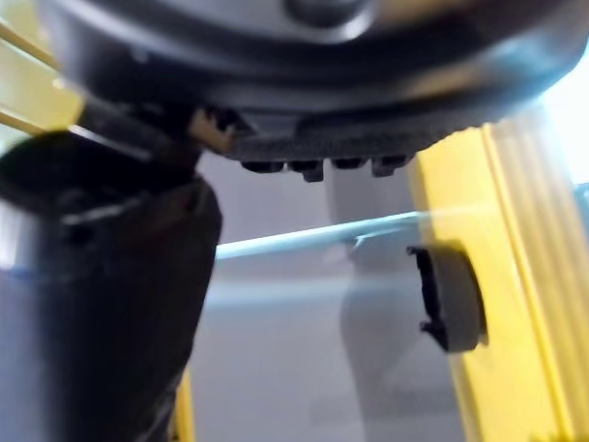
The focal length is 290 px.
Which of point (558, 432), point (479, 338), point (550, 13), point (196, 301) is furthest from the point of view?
point (479, 338)

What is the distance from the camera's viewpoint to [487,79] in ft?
0.16

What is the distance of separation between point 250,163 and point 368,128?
4.6 centimetres

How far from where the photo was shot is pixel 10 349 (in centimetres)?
4.3

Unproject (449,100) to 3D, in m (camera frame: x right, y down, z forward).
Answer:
(0.027, -0.021, 0.051)

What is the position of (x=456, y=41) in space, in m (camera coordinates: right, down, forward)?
(0.024, -0.027, 0.043)

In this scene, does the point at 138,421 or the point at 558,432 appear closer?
the point at 138,421

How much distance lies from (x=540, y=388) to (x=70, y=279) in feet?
0.89

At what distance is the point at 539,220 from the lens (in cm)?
19.8

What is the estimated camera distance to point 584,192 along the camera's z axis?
193mm

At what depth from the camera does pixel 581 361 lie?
0.18 metres

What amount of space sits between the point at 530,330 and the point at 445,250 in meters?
0.14

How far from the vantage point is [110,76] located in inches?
1.94

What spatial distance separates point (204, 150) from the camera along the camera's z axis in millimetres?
68

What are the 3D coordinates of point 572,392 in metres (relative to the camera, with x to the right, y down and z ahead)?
(0.177, 0.109, 0.180)

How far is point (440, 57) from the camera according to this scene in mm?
45

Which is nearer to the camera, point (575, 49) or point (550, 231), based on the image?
point (575, 49)

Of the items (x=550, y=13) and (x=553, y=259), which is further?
(x=553, y=259)

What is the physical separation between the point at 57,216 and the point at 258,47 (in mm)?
37

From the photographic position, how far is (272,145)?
0.240 ft

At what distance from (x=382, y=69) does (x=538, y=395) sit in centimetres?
26.3

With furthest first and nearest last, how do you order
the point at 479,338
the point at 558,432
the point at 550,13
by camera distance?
the point at 479,338 → the point at 558,432 → the point at 550,13
